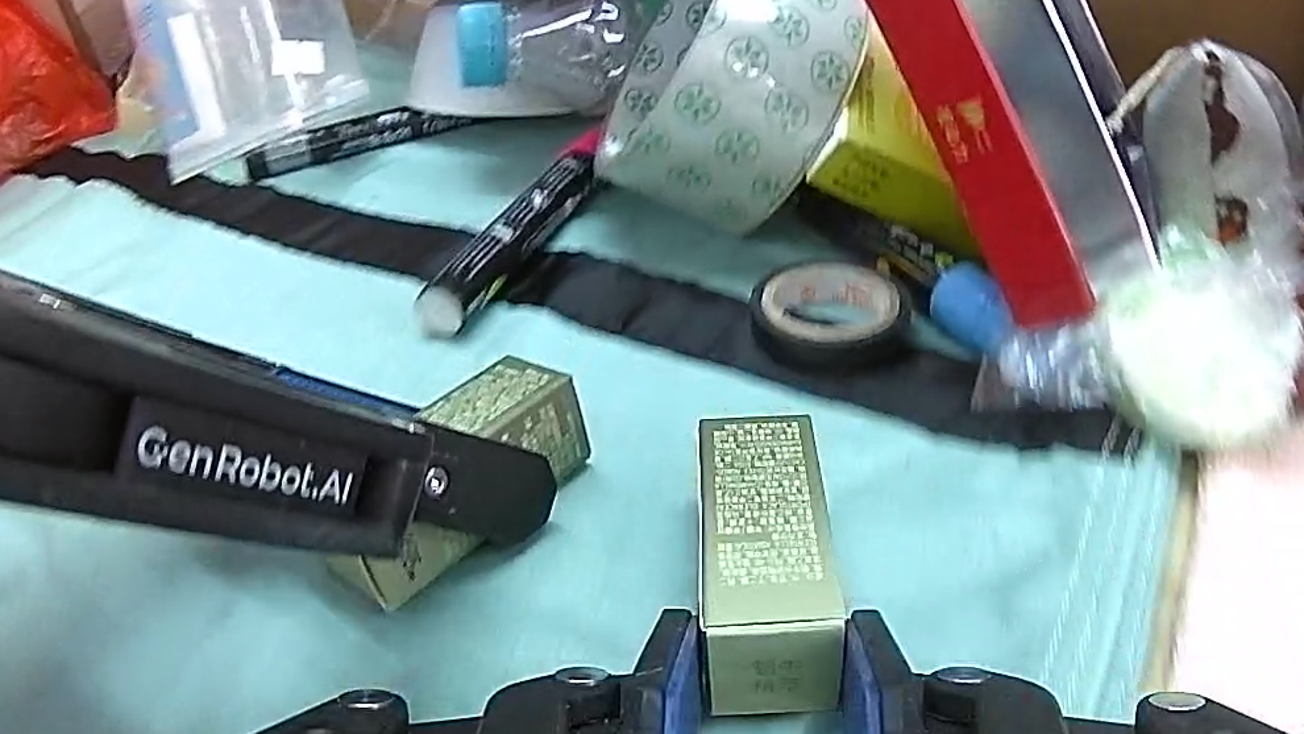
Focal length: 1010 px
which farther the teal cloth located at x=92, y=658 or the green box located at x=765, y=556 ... The teal cloth.
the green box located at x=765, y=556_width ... 2 cm.
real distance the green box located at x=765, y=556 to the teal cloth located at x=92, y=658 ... 16 cm.
